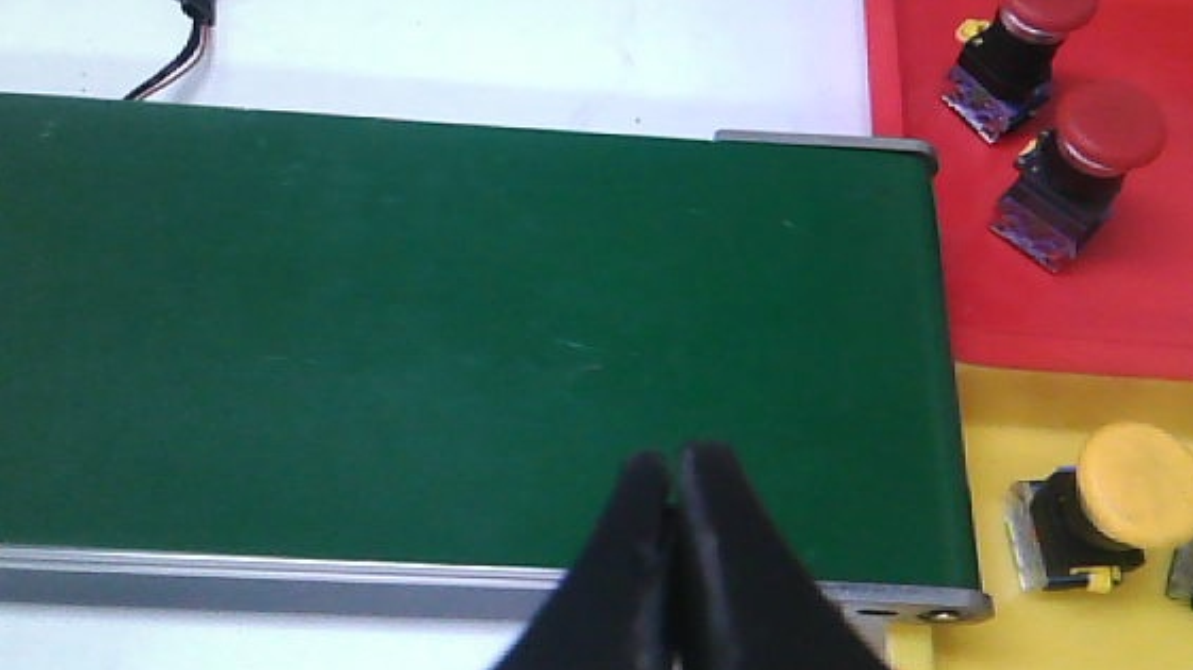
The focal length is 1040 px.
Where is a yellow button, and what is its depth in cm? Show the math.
Position in the image: (1138, 481)
Opposite edges: (1143, 424), (1143, 547)
Span in the image = 547 - 424 = 123 px
Physical span ≈ 3.6 cm
Distance = focal length * physical span / span in the image = 1040 * 3.6 / 123 = 30.4 cm
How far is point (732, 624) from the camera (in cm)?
7.8
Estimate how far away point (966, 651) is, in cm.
34.6
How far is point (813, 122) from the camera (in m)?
0.455
